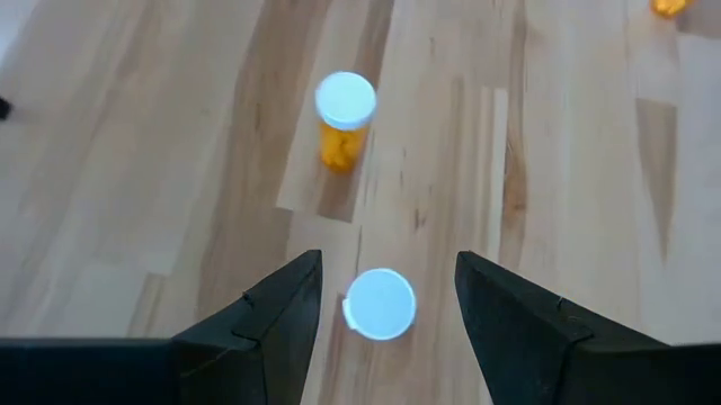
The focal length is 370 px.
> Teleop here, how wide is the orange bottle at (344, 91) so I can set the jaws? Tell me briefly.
Close to 2.2 centimetres.
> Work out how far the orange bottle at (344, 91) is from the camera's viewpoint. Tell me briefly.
That's 16.3 centimetres.
